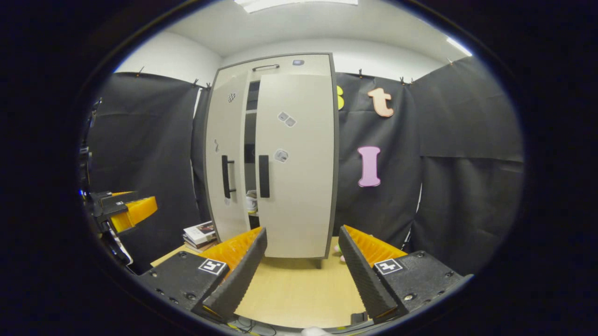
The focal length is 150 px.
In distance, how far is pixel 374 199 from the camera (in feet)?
3.230

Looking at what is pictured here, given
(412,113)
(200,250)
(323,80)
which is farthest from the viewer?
(412,113)

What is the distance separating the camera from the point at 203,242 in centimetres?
58.9

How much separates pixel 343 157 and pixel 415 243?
1.055m

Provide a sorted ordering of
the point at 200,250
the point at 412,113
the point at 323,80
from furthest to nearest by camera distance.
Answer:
the point at 412,113, the point at 200,250, the point at 323,80

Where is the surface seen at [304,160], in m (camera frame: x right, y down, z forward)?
(0.014, -0.038, 0.465)

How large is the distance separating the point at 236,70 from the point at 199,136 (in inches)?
31.29

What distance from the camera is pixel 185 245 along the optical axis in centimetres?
55.1

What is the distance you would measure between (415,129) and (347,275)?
1.177 m

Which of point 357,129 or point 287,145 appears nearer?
point 287,145

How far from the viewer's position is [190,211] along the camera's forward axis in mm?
997

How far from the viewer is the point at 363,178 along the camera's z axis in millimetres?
989

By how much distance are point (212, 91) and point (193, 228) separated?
838 mm

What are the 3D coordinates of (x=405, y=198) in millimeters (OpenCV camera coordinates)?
(811, 233, 925)

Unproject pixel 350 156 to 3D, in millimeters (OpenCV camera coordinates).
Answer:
(353, -120, 1003)

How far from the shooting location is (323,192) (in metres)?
0.490

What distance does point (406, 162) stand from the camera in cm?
90.1

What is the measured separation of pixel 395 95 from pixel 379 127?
38.0cm

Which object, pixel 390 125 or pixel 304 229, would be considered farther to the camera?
pixel 390 125

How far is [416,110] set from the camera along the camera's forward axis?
0.803 m

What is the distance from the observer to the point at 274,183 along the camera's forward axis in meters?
0.468

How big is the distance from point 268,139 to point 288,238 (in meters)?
0.410

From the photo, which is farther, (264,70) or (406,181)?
(406,181)
